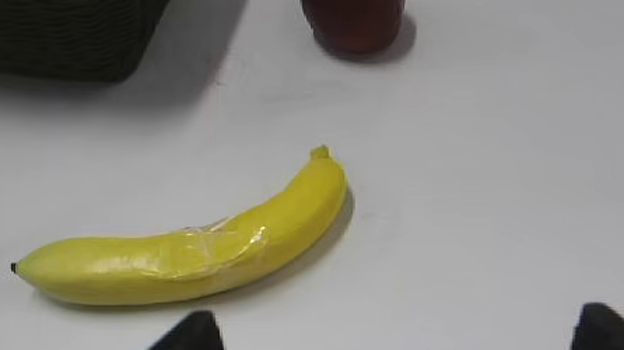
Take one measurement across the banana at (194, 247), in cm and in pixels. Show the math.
Actual size ≈ 15.8 cm
Edge pixels: (53, 298), (345, 193)
Size in pixels = sqrt((345 - 53)^2 + (298 - 193)^2) = 310 px
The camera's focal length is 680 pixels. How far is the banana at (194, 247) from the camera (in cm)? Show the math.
Depth = focal length * actual size / size in pixels = 680 * 15.8 / 310 = 34.7 cm
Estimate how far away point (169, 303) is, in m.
0.362
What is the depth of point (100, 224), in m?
0.391
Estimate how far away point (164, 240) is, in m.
0.353
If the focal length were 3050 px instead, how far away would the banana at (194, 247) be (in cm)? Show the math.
Depth = focal length * actual size / size in pixels = 3050 * 15.8 / 310 = 155.5 cm
